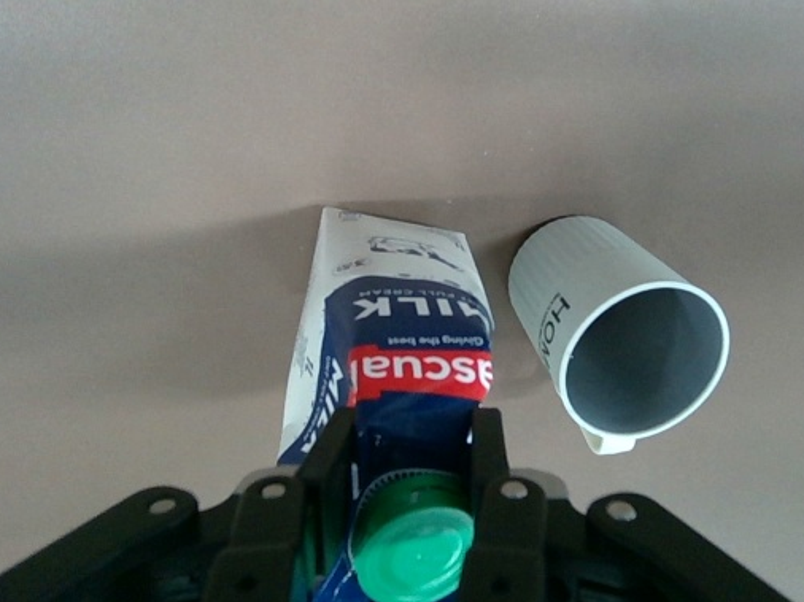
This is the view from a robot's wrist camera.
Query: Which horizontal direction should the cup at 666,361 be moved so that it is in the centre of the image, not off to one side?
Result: left
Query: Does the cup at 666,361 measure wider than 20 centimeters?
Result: no
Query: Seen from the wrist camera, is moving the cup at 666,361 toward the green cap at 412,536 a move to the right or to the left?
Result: left
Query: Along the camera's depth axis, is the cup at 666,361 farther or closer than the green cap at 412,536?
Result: farther
